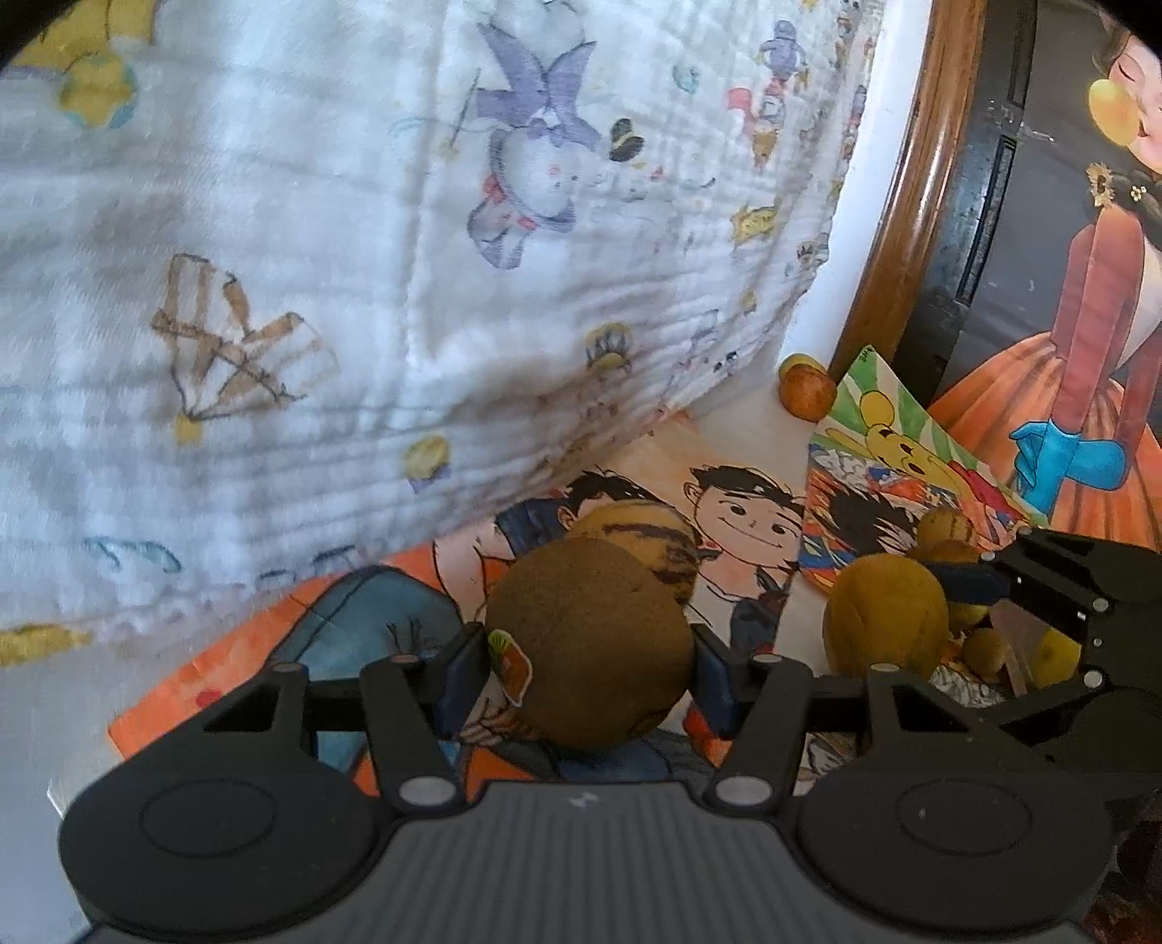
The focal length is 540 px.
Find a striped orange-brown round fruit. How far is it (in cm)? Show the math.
Location: (647, 529)
Endpoints: (598, 508), (697, 569)
Apparent size = √((697 - 598)² + (569 - 508)²) = 116 px
Physical size ≈ 4.1 cm
Distance = focal length · physical size / apparent size = 540 · 4.1 / 116 = 19.1 cm
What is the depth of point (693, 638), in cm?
13.2
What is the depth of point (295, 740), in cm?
6.6
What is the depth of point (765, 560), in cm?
28.2
